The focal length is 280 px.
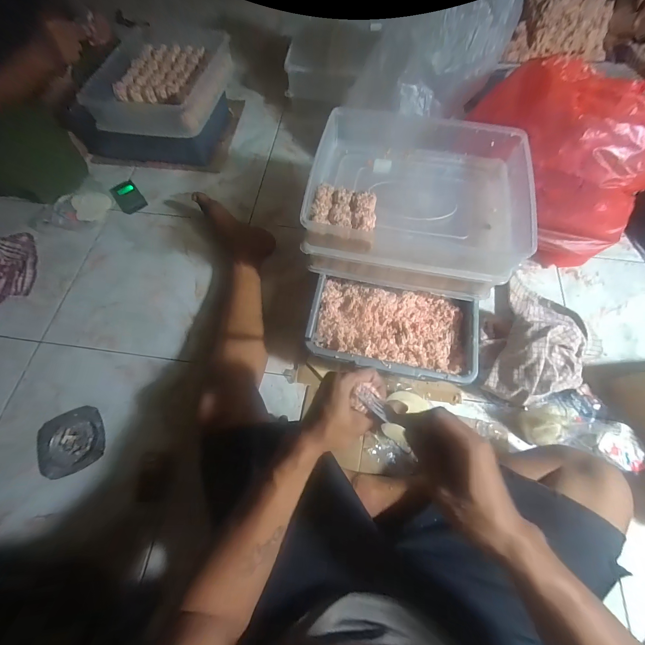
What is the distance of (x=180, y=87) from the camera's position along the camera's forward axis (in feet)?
2.442

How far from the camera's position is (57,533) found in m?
0.510

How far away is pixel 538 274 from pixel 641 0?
3.066ft

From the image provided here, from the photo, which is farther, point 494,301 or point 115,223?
point 115,223

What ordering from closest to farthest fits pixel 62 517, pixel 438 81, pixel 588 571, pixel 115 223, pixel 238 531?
pixel 238 531
pixel 588 571
pixel 62 517
pixel 438 81
pixel 115 223

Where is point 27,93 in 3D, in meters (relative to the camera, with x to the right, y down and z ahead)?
(-0.741, -0.577, 0.713)

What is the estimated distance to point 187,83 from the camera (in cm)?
75.9

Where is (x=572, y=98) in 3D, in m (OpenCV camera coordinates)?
(0.438, -0.391, 0.492)

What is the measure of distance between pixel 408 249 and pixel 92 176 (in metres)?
0.965

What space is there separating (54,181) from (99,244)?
261mm

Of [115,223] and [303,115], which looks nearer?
[115,223]

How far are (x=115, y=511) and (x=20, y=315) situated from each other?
0.525 metres

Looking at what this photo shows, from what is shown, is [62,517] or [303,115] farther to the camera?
[303,115]

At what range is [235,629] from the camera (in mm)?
293

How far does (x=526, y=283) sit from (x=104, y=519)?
1034mm

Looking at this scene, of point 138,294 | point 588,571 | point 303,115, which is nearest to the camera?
point 588,571

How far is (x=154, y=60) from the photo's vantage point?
814 mm

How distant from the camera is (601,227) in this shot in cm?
57.2

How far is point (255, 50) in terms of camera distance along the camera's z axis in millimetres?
1006

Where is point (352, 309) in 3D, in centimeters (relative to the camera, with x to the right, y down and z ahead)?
(5.6, -2.5, 53.1)

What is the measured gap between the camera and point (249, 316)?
595 mm

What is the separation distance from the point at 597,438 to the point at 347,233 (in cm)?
58.8

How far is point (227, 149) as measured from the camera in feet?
2.917
